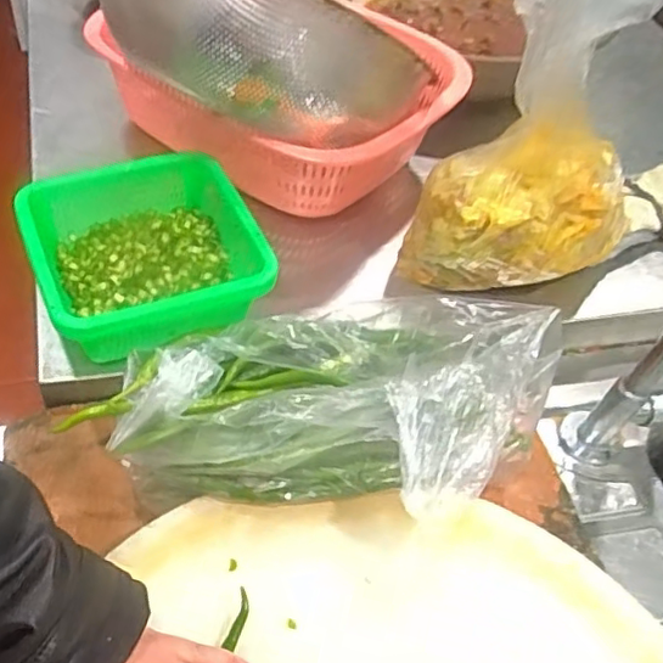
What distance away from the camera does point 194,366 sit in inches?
17.80

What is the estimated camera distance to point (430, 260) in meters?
0.647

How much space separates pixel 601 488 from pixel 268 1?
0.451 m

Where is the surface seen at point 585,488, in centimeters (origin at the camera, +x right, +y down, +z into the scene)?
(20.3, 13.3, 60.8)

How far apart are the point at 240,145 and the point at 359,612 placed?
409 mm

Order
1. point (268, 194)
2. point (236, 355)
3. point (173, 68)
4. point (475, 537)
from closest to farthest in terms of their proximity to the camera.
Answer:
point (475, 537) → point (236, 355) → point (173, 68) → point (268, 194)

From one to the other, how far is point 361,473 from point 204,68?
0.347 metres

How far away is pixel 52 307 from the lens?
0.498 m

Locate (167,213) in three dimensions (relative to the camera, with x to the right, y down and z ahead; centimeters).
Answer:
(-14.8, -10.0, 63.4)

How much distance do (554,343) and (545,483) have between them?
115 millimetres

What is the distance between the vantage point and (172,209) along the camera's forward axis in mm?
636

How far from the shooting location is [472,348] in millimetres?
493

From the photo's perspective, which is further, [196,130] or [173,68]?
[196,130]

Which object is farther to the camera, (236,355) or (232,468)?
(236,355)

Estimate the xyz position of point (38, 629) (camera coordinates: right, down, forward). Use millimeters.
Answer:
(-134, 136, 295)

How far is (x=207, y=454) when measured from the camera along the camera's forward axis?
1.456ft

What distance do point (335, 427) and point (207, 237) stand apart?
0.819 feet

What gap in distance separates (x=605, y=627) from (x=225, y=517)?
0.242m

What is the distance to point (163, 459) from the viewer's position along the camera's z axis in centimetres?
44.5

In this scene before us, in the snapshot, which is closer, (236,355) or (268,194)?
(236,355)

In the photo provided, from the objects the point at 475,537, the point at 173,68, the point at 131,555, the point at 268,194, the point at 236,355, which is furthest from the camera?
the point at 268,194

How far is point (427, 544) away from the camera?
0.457 meters

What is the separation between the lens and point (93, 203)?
0.616 meters
